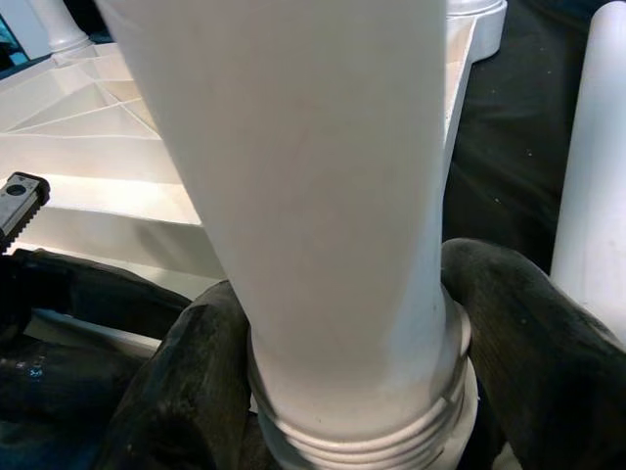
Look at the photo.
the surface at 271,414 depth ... 0.073 m
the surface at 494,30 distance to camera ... 0.304 m
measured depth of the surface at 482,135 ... 0.258 m
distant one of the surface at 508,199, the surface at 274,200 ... the surface at 508,199
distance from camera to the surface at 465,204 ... 0.207 m
